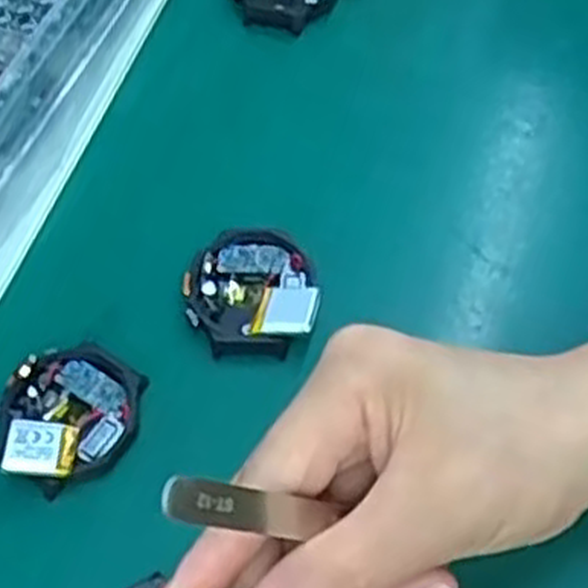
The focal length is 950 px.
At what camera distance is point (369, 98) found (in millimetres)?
422

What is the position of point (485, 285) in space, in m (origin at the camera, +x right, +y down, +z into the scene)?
(0.074, -0.003, 0.371)

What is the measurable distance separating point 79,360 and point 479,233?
6.48 inches

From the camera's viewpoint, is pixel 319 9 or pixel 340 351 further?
pixel 319 9

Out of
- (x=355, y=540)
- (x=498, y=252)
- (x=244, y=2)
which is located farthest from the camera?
(x=244, y=2)

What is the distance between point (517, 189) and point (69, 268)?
0.19 meters

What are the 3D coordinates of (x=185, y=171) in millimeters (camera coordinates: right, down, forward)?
(-46, -52, 399)

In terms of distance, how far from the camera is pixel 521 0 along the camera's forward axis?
44.7cm

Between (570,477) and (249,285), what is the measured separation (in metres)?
0.17

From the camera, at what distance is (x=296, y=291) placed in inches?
13.96

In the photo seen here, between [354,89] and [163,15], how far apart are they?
0.323 ft

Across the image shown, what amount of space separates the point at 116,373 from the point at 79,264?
61 millimetres

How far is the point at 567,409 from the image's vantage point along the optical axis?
239 mm

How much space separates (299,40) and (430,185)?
0.319ft

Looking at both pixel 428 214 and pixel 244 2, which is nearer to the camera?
pixel 428 214

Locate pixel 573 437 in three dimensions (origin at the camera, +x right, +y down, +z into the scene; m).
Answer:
(0.068, 0.035, 0.236)

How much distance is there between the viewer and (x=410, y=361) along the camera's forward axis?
0.24 metres

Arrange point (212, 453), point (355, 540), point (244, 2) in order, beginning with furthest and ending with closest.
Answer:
point (244, 2)
point (212, 453)
point (355, 540)

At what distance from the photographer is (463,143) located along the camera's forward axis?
0.41 m

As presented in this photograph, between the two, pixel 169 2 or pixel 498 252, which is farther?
pixel 169 2

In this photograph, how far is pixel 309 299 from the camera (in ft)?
1.15

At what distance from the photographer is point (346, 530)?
0.724ft

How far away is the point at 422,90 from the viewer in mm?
426
